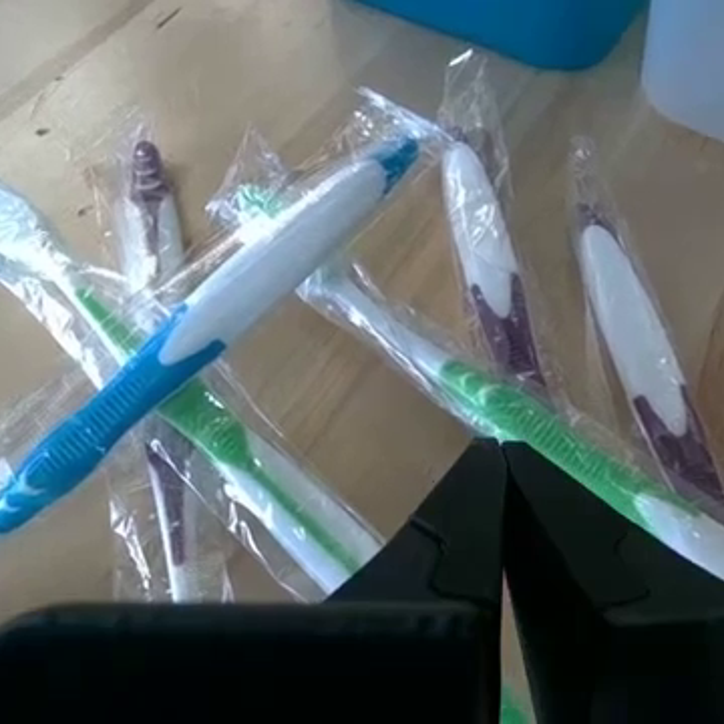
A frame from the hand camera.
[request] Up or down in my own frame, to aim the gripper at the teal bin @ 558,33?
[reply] Go up.
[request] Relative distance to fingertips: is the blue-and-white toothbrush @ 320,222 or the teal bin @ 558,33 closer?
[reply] The blue-and-white toothbrush is the closer one.
